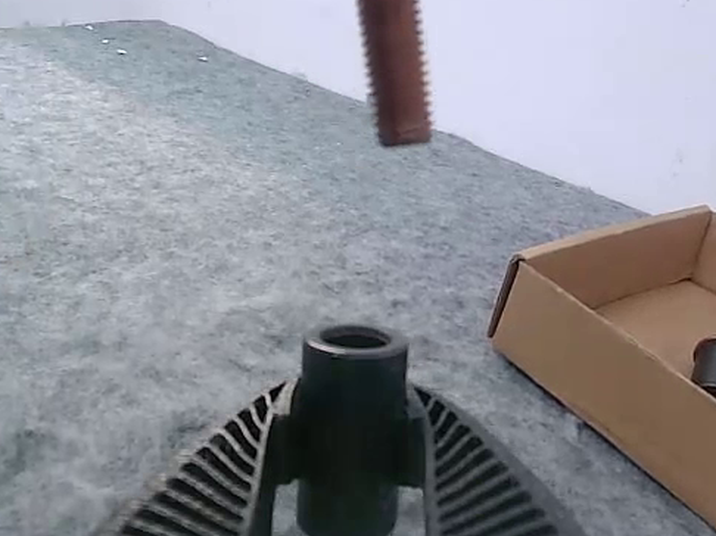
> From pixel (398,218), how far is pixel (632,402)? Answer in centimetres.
17 centimetres.
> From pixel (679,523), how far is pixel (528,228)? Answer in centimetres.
19 centimetres.
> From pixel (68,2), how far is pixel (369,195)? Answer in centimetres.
54 centimetres.
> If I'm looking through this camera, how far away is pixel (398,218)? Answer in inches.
14 inches.
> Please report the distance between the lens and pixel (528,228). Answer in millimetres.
368 millimetres.
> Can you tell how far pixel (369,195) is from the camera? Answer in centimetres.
38 centimetres.
